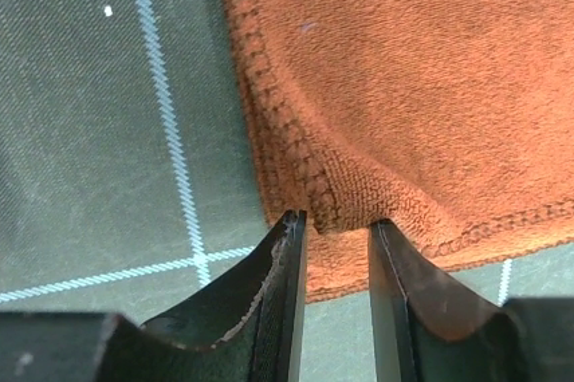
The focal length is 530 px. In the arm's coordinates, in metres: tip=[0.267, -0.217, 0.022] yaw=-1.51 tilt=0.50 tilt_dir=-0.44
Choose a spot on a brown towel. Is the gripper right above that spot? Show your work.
Brown towel: at (506, 42)
Where the gripper would land: (336, 229)
Error right in the image ≈ 0.049 m
Error up in the image ≈ 0.050 m
Image right, in the arm's axes = (cos(yaw), sin(yaw)) = (cos(-1.51), sin(-1.51)) = (0.061, -0.998)
Image up, in the arm's axes = (-sin(yaw), cos(yaw)) = (0.998, 0.061)
Move = error right · image right + error up · image up = 0.049 · (0.061, -0.998) + 0.050 · (0.998, 0.061) = (0.053, -0.046) m
Target = tip + move = (0.267, -0.217) + (0.053, -0.046) = (0.320, -0.263) m
Length of the move = √(0.053² + (-0.046)²) = 0.070 m
Lined up (within 0.02 m)? 0.070 ≥ 0.02, so no
